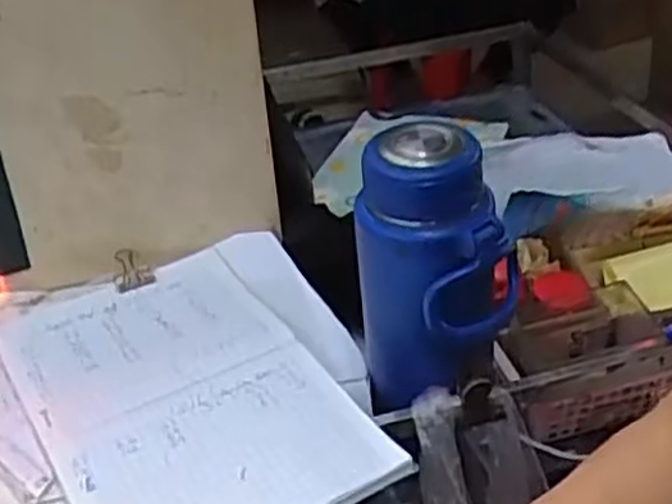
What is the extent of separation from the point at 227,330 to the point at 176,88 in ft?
0.661

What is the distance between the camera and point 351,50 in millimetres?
1276

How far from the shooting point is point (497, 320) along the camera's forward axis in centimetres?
62.9

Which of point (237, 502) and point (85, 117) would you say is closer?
point (237, 502)

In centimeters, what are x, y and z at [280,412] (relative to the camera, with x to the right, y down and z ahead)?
(-4.0, 11.5, 63.2)

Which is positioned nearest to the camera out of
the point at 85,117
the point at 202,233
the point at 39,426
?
the point at 39,426

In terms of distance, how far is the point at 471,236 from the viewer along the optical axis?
585 millimetres

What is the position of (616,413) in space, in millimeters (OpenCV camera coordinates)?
(233, 135, 736)

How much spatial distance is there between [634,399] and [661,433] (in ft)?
1.149

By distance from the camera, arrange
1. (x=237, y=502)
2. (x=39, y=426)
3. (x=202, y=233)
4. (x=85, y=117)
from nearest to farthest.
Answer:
(x=237, y=502) → (x=39, y=426) → (x=85, y=117) → (x=202, y=233)

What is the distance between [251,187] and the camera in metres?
0.898

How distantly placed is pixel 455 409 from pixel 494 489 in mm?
99

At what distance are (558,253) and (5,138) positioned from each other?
49.7 centimetres

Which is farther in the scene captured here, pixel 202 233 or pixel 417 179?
pixel 202 233

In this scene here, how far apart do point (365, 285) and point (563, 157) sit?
0.288 meters

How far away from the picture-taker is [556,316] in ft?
2.449

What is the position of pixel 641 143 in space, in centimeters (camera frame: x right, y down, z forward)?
(31.8, -11.2, 92.1)

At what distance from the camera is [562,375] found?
66.9 centimetres

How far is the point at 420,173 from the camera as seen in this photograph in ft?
1.896

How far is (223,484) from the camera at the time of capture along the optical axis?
1.891 ft

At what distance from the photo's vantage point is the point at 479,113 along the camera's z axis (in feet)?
4.123

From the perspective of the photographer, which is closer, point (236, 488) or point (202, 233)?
point (236, 488)

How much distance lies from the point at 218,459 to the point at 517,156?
0.391 metres
